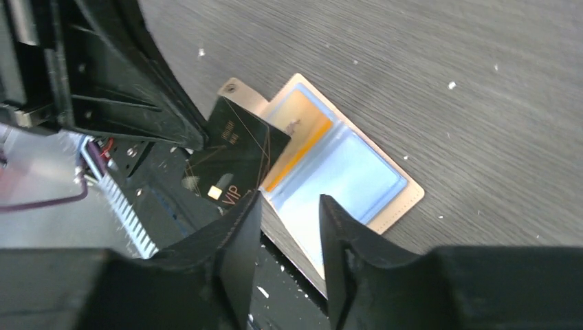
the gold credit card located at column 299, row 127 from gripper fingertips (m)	0.128
